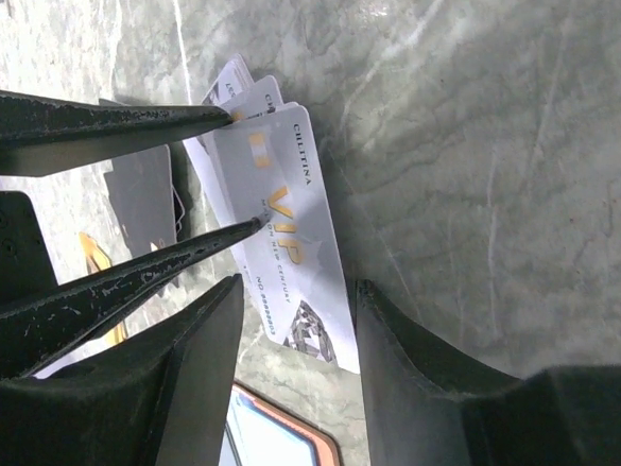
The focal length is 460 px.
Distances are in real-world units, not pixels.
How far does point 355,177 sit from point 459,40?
0.05m

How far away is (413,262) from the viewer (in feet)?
0.44

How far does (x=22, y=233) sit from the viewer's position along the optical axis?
0.16m

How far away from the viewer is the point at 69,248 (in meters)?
0.49

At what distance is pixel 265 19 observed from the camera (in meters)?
0.15

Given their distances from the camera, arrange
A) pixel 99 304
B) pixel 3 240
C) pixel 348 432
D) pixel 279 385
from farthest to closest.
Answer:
pixel 279 385 → pixel 348 432 → pixel 3 240 → pixel 99 304

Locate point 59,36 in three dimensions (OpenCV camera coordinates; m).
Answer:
(-0.164, -0.128, 0.299)

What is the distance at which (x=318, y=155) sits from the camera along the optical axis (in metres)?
0.15

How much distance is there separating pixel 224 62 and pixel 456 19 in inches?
3.81

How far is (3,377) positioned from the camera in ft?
0.36

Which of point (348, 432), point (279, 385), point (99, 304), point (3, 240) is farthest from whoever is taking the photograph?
point (279, 385)

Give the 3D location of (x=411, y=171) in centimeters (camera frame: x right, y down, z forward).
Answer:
(2.7, -1.7, 12.3)

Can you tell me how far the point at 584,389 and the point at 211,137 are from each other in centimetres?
15.8

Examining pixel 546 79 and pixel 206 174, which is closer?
pixel 546 79

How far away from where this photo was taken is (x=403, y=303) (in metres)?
0.14

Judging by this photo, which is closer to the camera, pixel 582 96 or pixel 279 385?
pixel 582 96

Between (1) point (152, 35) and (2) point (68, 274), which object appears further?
(2) point (68, 274)

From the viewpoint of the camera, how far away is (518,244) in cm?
10.7

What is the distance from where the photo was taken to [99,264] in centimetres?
40.4

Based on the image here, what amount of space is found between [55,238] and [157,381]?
52.9 cm

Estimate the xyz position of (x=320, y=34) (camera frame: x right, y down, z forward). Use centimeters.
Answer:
(0.3, -5.7, 13.2)

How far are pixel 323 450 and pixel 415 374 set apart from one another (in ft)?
0.49

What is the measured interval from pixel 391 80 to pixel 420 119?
0.01 m
